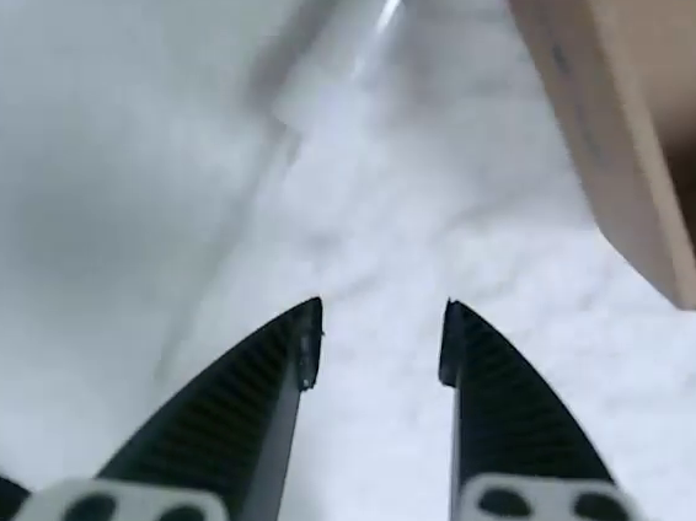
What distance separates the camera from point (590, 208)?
6.40 inches

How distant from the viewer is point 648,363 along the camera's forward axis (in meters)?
0.180

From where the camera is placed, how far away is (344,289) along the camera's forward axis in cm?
17.5

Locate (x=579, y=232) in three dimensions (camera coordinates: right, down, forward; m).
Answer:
(0.070, -0.008, 0.165)

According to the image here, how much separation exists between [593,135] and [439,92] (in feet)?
0.137

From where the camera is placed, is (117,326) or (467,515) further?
(117,326)

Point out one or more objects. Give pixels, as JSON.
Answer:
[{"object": "box wall", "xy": [628, 127]}]

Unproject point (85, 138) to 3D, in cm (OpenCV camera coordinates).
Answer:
(-7.3, -3.4, 15.8)

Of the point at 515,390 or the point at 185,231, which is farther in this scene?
the point at 185,231

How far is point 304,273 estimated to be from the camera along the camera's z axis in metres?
0.173

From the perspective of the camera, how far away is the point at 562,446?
8.9 cm

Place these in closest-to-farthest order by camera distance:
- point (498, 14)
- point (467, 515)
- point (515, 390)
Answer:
point (467, 515) → point (515, 390) → point (498, 14)

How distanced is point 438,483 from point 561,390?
5.8cm

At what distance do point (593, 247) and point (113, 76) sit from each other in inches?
5.70

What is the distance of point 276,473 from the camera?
101mm

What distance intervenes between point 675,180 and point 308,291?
0.114 metres

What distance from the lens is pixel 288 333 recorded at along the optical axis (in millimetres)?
124

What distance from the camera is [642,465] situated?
0.643 feet
